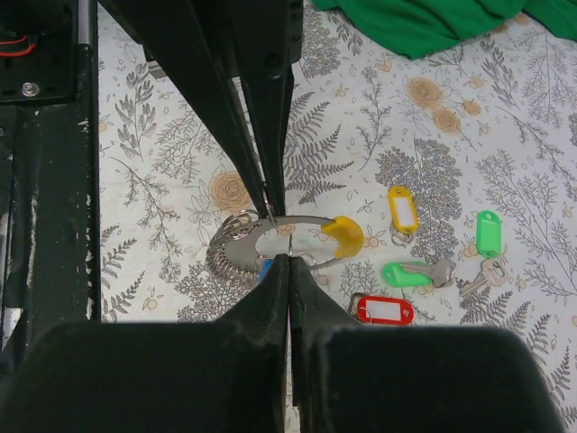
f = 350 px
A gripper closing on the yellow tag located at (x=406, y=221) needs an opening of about 0.023 metres.
